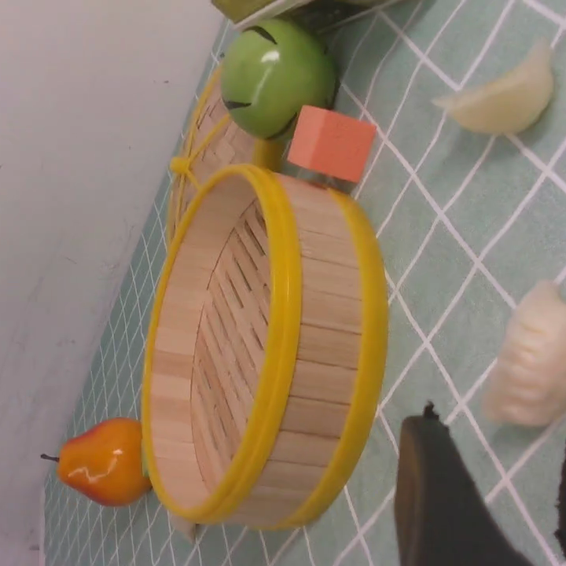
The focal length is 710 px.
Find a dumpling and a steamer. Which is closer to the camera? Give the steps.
Dumpling: pixel (538, 357), depth ~ 25.7 cm
Steamer: pixel (325, 346), depth ~ 36.4 cm
Comparison: 25.7 < 36.4
Closer to the camera: dumpling
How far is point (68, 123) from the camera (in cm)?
79.1
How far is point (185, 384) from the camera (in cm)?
55.5
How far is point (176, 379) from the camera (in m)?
0.554
